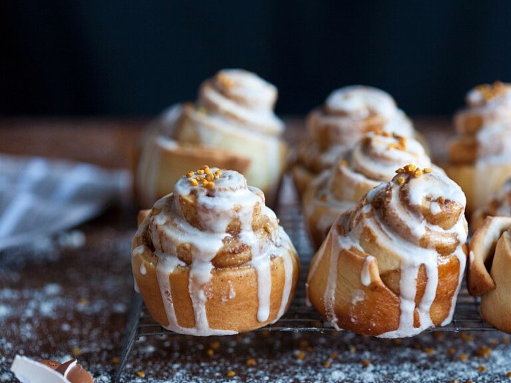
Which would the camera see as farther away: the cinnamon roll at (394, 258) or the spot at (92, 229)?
the spot at (92, 229)
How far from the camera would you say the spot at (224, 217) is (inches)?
19.4 in
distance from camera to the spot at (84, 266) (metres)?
0.645 m
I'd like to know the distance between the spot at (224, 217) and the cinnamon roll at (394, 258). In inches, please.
2.9 in
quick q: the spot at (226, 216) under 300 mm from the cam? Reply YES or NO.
NO
